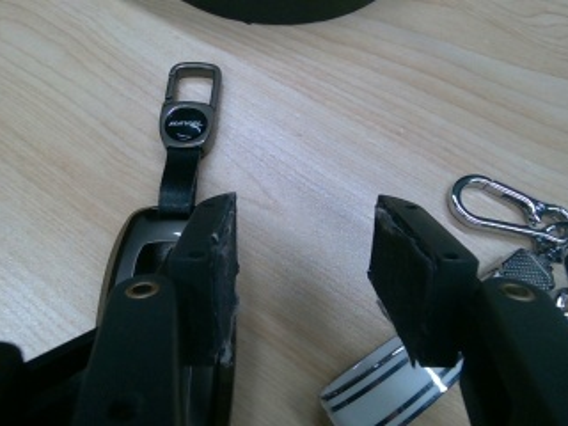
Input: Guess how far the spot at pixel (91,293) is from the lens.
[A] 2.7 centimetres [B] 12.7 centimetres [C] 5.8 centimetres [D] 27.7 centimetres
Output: B
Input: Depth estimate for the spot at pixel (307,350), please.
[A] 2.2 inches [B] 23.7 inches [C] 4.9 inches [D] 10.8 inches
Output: C
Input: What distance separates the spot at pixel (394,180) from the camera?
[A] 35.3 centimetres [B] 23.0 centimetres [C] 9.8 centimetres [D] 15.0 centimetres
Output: D
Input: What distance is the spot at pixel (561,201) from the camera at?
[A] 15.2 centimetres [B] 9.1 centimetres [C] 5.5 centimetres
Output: A
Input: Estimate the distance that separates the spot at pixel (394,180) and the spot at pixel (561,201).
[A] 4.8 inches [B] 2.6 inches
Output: B
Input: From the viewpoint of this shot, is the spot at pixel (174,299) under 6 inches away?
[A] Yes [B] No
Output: A
